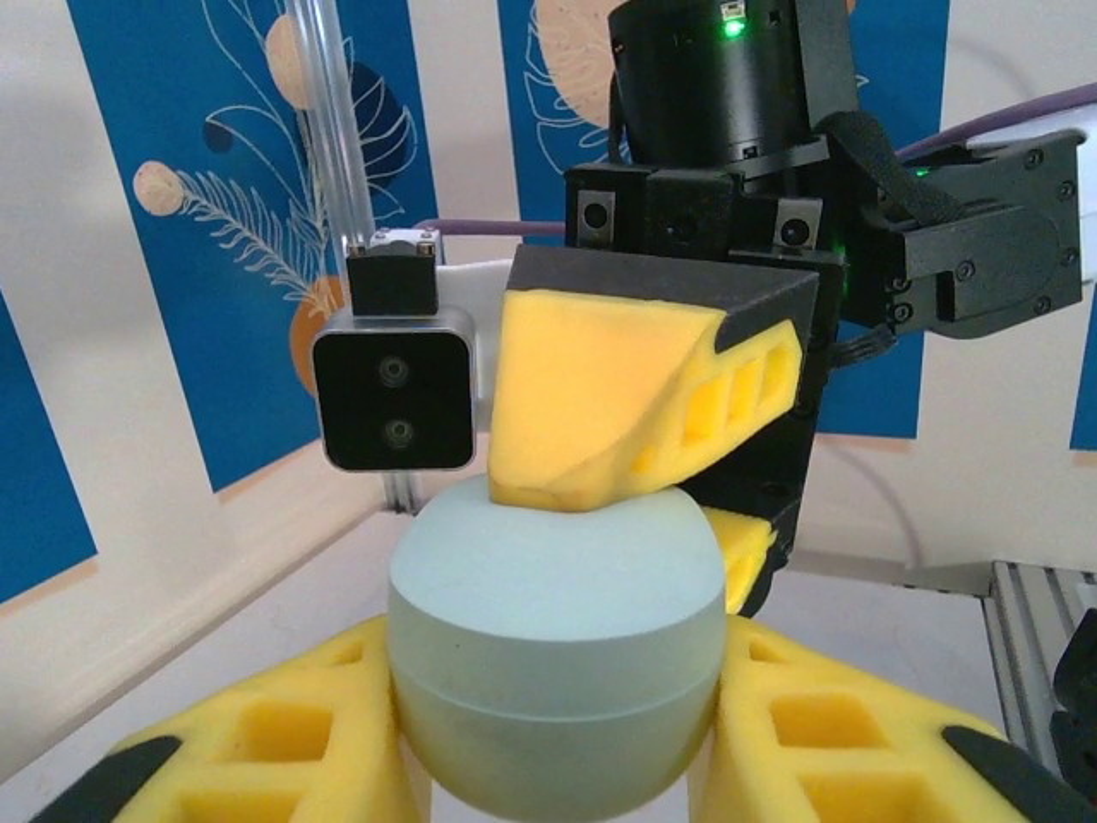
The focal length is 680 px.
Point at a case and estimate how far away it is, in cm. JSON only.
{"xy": [549, 635], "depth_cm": 6.3}
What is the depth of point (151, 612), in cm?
65.4
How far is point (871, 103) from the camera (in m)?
0.589
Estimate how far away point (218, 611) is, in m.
0.721
